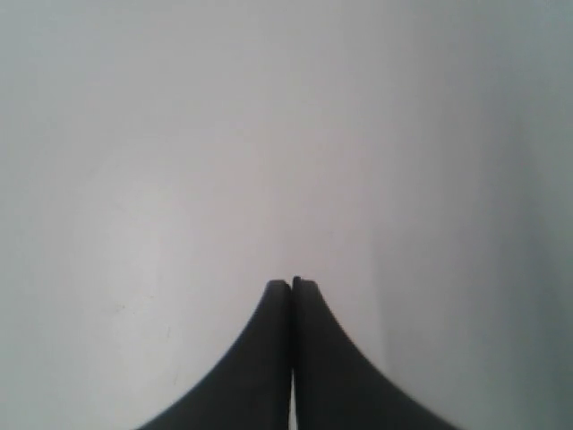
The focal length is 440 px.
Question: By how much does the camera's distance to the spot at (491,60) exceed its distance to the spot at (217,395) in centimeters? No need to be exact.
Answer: Roughly 22 cm

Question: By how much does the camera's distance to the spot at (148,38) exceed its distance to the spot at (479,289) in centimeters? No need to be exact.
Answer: Roughly 4 cm

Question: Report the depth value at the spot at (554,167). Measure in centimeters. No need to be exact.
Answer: Roughly 27 cm

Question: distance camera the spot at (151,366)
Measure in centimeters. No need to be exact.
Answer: Roughly 25 cm

